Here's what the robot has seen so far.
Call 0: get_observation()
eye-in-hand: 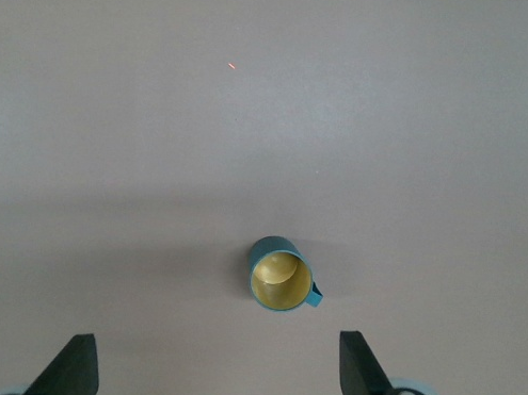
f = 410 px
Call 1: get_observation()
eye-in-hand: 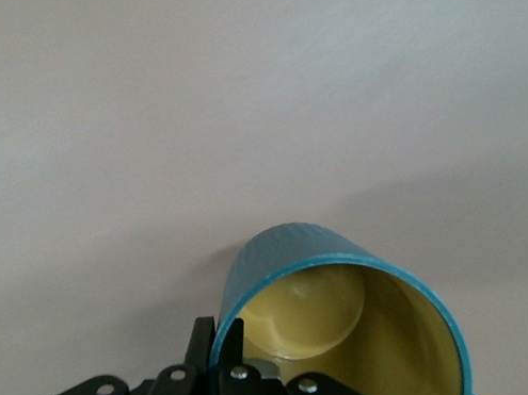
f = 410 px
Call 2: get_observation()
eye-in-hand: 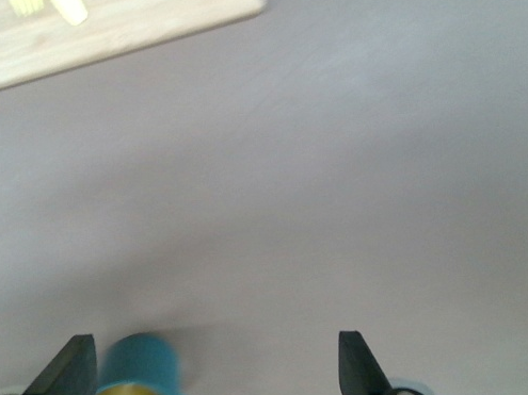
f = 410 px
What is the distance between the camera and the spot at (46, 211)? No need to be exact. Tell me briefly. 15 inches or so.
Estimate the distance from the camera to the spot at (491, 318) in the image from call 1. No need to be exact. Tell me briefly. About 12 inches from the camera.
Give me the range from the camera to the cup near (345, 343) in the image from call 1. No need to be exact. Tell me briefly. Around 8 inches.
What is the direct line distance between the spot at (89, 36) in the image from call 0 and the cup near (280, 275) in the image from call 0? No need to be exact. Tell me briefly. Close to 17 inches.
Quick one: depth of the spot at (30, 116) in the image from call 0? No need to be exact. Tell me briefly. That's 23 inches.
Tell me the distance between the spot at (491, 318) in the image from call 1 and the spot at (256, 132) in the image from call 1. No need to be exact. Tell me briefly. They're about 9 inches apart.
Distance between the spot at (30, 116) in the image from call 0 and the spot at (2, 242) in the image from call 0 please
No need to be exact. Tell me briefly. Approximately 8 inches.
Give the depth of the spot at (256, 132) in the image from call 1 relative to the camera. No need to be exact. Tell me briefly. It's 12 inches away.
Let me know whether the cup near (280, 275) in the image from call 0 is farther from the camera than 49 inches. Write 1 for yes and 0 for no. 0
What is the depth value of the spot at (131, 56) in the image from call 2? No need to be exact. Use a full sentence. The camera is 15 inches from the spot at (131, 56) in the image from call 2.
